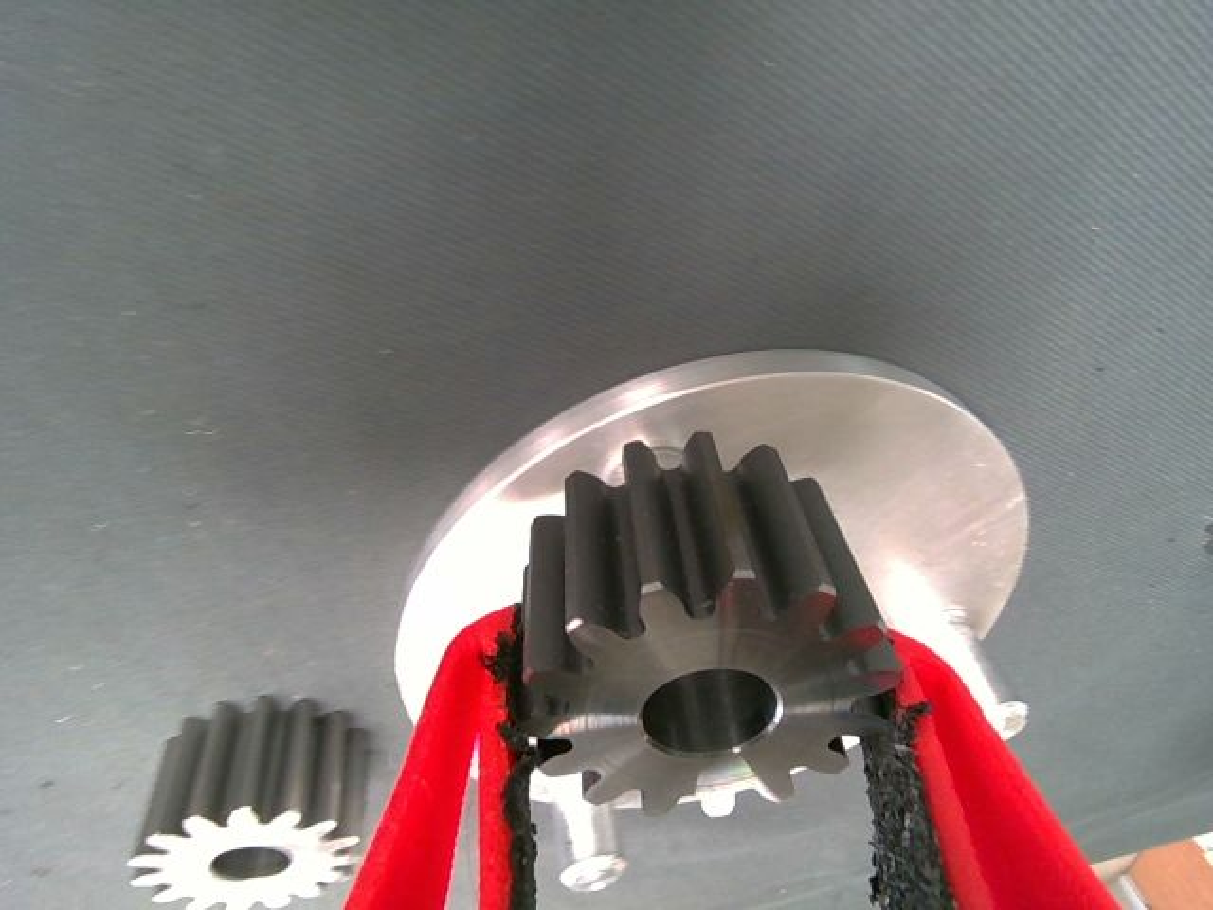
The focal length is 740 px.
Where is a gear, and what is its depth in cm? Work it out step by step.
Position in the image: (706, 645)
Opposite edges: (526, 639), (873, 602)
Size in the image = √((873 - 526)² + (639 - 602)²) = 349 px
Actual size ≈ 3.7 cm
Depth = focal length × actual size / size in the image = 740 × 3.7 / 349 = 7.8 cm
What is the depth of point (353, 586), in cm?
13.7
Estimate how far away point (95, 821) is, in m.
0.17
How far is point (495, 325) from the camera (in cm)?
11.1
